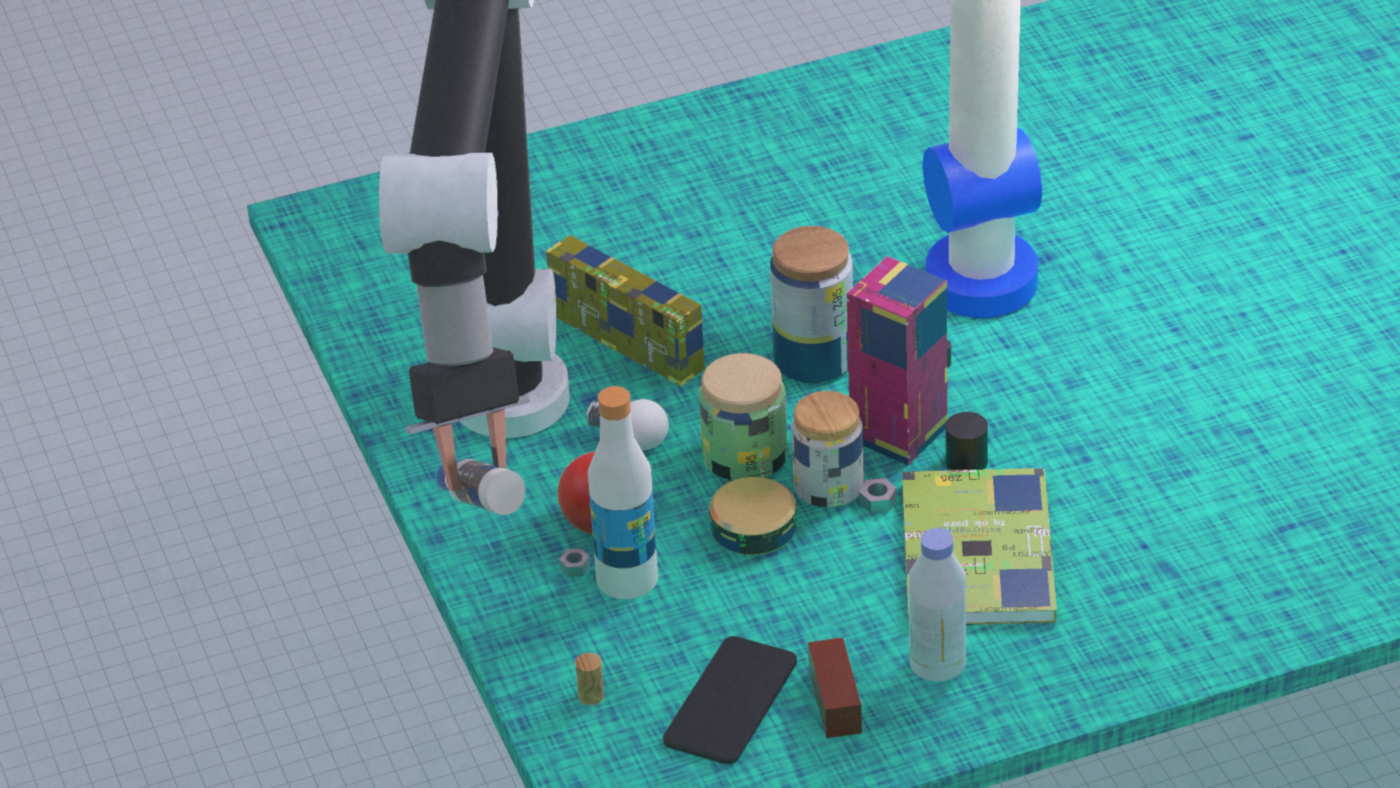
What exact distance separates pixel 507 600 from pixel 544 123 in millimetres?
2131

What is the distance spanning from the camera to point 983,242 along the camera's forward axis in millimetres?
4187

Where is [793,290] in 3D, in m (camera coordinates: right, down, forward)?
(0.094, -0.105, 4.074)

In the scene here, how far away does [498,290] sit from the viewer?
4.024 m

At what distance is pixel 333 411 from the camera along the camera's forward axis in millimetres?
5474

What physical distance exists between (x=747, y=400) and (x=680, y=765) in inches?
16.42

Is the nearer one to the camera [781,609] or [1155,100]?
[781,609]

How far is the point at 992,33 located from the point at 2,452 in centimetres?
193.4

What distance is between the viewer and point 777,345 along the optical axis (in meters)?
4.143

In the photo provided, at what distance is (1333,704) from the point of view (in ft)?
16.274

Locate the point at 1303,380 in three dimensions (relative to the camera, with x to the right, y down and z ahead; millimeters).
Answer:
(617, -14, 4124)

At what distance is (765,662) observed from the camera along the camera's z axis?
12.553ft

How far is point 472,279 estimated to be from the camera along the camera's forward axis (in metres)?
3.762

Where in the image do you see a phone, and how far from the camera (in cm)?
[730, 700], 378.9 cm

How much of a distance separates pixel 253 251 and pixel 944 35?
4.830 feet

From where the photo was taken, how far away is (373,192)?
4438 millimetres

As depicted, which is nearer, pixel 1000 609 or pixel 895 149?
pixel 1000 609

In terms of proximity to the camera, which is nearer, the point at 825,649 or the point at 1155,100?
the point at 825,649
